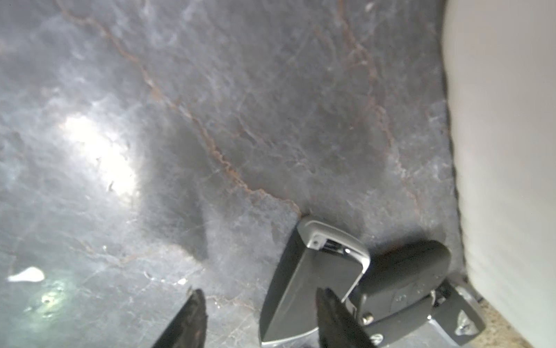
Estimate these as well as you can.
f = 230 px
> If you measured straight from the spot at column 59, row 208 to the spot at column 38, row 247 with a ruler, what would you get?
1.8 centimeters
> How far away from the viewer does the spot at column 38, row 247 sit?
7.9 centimeters
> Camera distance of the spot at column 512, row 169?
8.6 centimeters
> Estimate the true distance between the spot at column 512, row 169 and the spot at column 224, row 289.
12.4 centimeters
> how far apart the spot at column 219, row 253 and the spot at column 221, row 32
8.3 centimeters
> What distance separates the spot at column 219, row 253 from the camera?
10.5 centimeters
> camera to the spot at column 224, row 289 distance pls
11.6 centimeters
